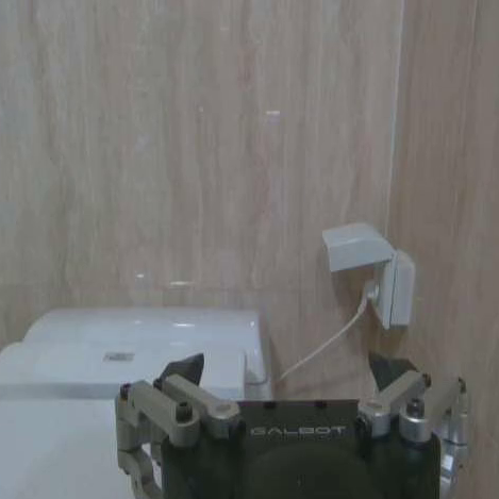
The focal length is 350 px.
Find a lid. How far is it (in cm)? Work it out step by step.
Location: (38, 369)
Endpoints: (110, 344), (110, 398)
Size in the image = 398 − 344 = 54 px
True size ≈ 8.0 cm
Distance from the camera = focal length × true size ÷ size in the image = 350 × 8.0 ÷ 54 = 51.9 cm
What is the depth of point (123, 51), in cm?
67.5
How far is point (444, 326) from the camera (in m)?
0.516
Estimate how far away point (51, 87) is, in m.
0.685
